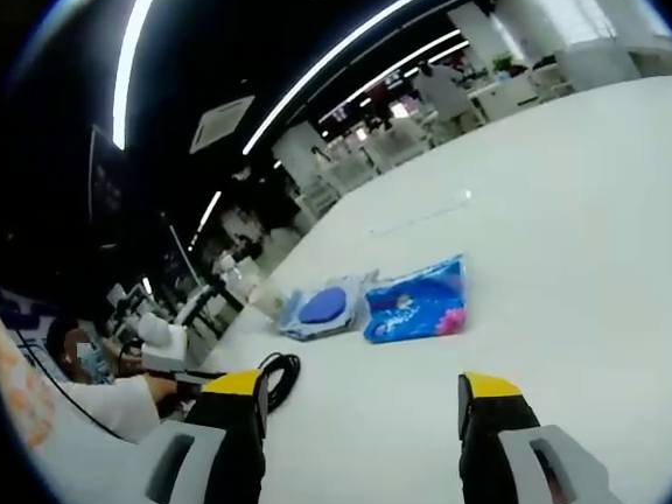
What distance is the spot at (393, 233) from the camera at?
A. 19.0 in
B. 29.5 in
A.
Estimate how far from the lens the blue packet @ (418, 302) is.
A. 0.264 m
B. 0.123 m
A.
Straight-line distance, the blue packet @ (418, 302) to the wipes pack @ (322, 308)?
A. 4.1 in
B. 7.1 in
B.
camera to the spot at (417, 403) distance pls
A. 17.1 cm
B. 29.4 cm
A.
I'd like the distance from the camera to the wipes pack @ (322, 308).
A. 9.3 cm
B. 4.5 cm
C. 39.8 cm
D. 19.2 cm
C.
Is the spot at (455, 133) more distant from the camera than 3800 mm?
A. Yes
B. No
B.
